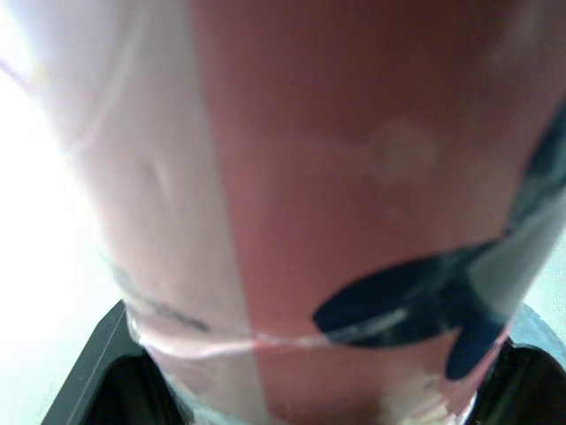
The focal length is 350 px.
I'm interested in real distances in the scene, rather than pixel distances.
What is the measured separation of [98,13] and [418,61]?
0.049m

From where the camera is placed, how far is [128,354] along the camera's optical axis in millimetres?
63

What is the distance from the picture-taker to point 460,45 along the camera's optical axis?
0.052 meters

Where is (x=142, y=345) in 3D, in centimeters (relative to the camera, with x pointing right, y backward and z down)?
(-2.7, -6.6, 2.7)

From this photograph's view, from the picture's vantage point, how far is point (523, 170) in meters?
0.072

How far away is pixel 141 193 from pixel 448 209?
54 millimetres

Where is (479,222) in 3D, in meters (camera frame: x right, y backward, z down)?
(0.040, -0.068, 0.003)

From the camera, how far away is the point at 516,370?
0.205 feet

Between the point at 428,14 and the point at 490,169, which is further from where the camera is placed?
the point at 490,169

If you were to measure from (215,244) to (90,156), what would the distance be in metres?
0.030

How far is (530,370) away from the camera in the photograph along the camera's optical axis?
0.061m

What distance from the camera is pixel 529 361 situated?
0.199ft

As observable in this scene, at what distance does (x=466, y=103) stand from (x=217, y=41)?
0.041 m

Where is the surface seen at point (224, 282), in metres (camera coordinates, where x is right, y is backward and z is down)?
(-0.009, -0.058, 0.013)

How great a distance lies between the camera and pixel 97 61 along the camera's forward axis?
0.181 ft

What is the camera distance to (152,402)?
0.067m

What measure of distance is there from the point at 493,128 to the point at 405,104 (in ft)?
0.075

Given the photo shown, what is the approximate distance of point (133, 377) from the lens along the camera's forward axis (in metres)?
0.064

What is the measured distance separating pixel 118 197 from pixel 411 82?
53mm
